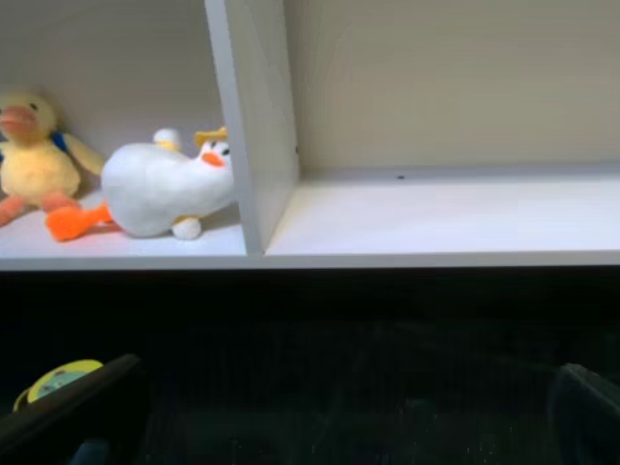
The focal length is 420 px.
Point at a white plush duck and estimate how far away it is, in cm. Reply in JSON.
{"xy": [167, 189], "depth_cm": 32.1}
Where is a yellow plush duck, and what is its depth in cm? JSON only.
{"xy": [32, 160], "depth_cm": 39.8}
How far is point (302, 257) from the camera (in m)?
0.314
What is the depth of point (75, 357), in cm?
35.3
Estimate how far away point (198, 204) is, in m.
0.329
